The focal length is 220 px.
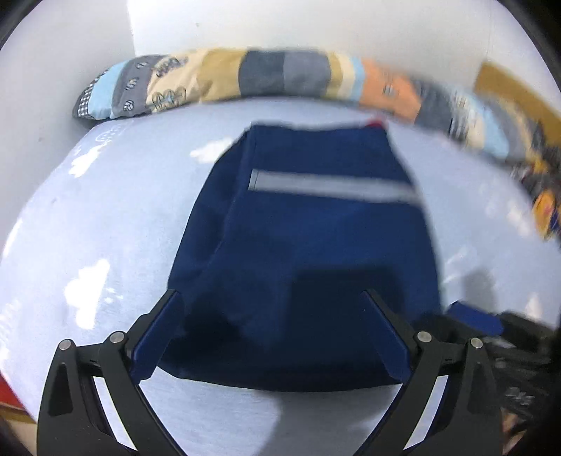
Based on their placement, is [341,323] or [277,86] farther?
[277,86]

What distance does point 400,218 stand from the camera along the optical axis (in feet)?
0.618

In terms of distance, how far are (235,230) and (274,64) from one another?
453 millimetres

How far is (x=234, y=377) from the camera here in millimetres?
125

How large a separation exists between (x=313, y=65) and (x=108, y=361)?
1.915ft

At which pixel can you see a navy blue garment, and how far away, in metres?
[309, 245], 0.179 metres

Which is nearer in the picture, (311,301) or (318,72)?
(311,301)

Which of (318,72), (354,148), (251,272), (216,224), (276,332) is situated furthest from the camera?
(318,72)

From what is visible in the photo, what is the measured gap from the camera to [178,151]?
35.0 centimetres

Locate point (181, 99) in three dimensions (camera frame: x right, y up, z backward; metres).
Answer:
(-0.242, 0.346, -0.468)

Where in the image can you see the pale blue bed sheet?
[105,210]

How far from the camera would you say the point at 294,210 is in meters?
0.200

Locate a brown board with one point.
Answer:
(508, 91)

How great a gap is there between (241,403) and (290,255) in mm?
136

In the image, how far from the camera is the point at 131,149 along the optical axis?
378 mm

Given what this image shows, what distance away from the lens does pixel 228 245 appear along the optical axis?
180 mm

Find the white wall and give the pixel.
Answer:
[315,21]

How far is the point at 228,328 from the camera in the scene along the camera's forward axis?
0.461 ft

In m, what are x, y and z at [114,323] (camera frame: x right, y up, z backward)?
(-0.169, -0.101, -0.170)

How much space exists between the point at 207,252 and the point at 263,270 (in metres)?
0.053

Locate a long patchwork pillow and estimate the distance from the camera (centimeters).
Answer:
[263,73], 42.2 centimeters

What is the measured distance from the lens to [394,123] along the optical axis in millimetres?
431
